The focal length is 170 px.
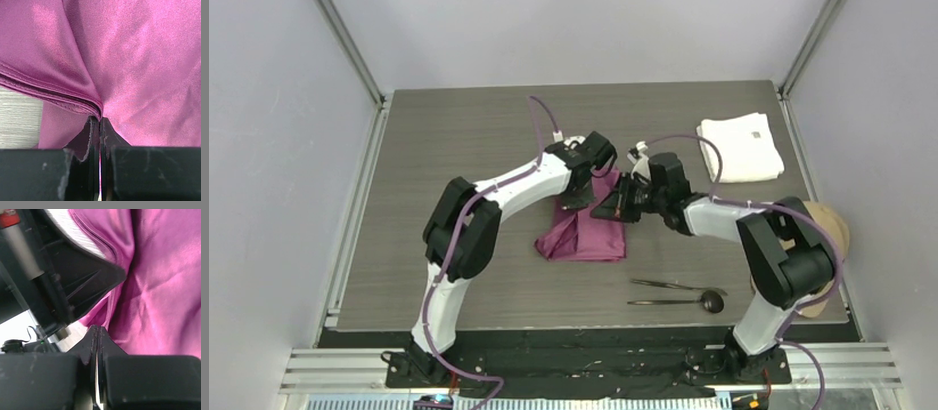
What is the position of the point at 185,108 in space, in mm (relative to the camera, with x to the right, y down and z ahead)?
(86, 8, 173)

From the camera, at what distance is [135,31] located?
144 millimetres

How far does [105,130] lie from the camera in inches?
4.42

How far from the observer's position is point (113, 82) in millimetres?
162

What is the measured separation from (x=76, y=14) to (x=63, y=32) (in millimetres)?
17

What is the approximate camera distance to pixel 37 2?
0.421 feet

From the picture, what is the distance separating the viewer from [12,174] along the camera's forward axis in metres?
0.032

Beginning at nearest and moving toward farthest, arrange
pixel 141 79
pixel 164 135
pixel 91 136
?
pixel 91 136 < pixel 141 79 < pixel 164 135

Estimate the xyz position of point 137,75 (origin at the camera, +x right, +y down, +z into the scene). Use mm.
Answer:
(34, -23, 159)

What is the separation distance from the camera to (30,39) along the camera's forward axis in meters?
0.135

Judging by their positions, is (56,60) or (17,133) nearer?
(56,60)

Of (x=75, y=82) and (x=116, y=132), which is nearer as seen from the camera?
(x=116, y=132)

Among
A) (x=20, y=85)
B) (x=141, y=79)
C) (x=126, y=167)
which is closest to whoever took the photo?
(x=126, y=167)

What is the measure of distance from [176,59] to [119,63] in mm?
51

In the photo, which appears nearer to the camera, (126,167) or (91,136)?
(126,167)

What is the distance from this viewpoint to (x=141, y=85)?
0.163 meters

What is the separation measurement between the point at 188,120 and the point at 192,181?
0.545 ft

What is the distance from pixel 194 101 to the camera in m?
0.170

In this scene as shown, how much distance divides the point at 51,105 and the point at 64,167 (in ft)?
0.447

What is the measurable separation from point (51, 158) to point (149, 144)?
17.3 centimetres

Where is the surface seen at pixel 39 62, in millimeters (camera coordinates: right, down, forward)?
(-49, -31, 140)

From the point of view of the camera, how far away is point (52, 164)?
0.107 feet

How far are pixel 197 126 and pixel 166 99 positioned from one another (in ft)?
0.157
